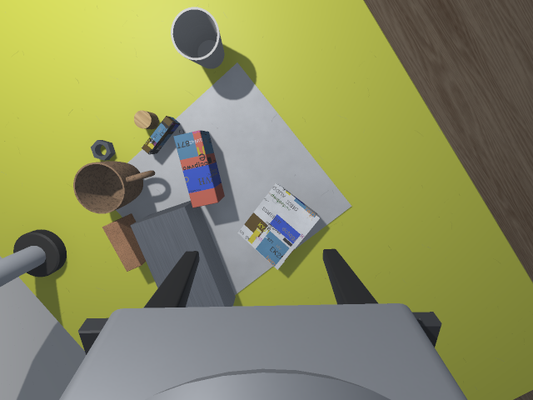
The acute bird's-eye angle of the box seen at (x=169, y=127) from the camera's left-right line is 49 degrees.
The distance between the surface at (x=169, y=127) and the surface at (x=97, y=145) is 145 mm.
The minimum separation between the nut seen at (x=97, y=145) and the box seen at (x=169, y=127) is 66 mm.
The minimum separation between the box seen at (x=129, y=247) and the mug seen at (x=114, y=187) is 19 mm.
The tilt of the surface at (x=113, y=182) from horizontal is 0 degrees.
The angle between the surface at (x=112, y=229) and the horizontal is 0 degrees.
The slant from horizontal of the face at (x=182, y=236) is 0 degrees.
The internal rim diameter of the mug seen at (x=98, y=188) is 78 mm.
